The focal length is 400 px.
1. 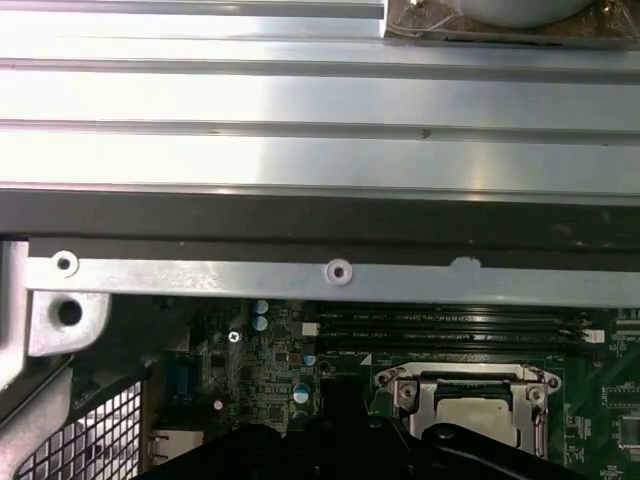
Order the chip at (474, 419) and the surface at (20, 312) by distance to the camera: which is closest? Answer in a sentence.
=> Comparing the chip at (474, 419) and the surface at (20, 312), the smaller distance from the camera belongs to the surface at (20, 312).
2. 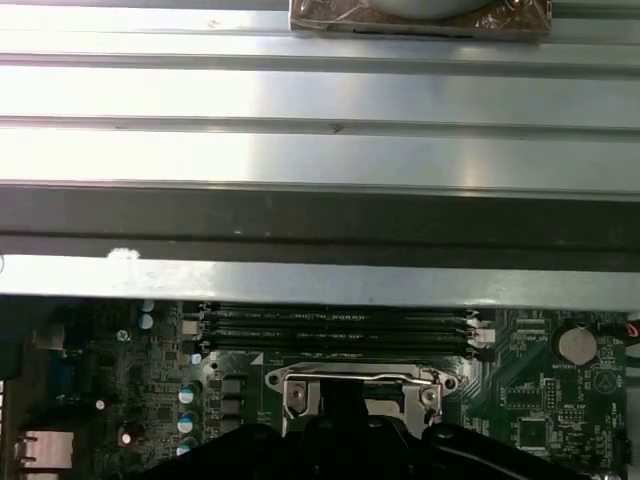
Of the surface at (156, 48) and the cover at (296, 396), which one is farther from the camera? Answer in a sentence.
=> Between the cover at (296, 396) and the surface at (156, 48), the more distant from the lens is the surface at (156, 48).
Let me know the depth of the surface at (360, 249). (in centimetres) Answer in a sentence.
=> The camera sees the surface at (360, 249) at a depth of 6.6 centimetres.
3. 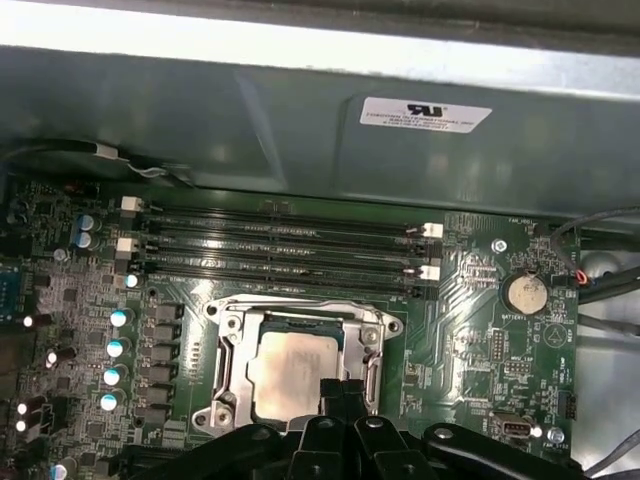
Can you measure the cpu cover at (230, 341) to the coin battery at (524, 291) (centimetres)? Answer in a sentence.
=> A straight line from the cpu cover at (230, 341) to the coin battery at (524, 291) would be 15.1 centimetres long.
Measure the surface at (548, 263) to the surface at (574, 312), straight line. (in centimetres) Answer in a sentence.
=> In the real scene, the surface at (548, 263) and the surface at (574, 312) are separated by 2.9 centimetres, point to point.
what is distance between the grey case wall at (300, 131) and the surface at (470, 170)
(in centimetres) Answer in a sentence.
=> The straight-line distance between the grey case wall at (300, 131) and the surface at (470, 170) is 6.5 centimetres.
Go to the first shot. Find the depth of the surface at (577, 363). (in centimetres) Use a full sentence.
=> The distance from the camera to the surface at (577, 363) comes out to 21.8 centimetres.
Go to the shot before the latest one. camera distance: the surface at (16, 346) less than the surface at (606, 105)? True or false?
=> true
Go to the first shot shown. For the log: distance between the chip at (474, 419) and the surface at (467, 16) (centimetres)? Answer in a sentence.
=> The direct distance between the chip at (474, 419) and the surface at (467, 16) works out to 23.5 centimetres.
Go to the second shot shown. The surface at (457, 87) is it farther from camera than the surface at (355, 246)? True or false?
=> true
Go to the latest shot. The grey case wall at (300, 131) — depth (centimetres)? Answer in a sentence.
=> The z-distance from the camera to the grey case wall at (300, 131) is 11.8 centimetres.
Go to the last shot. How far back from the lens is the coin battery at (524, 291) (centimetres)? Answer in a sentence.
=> The coin battery at (524, 291) has a depth from the camera of 20.0 centimetres.
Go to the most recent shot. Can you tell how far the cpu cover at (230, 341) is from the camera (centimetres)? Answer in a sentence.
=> Judging by eye, the cpu cover at (230, 341) is 20.1 centimetres from the camera.
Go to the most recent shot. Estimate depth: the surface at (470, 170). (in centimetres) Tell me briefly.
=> The depth at the surface at (470, 170) is 14.3 centimetres.
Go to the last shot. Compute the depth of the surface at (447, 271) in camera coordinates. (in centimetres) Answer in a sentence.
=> Looking through the camera, the surface at (447, 271) is about 20.6 centimetres away.
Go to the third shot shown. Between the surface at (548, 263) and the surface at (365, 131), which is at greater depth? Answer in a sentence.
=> Of the surface at (548, 263) and the surface at (365, 131), the more remote from the camera is the surface at (548, 263).
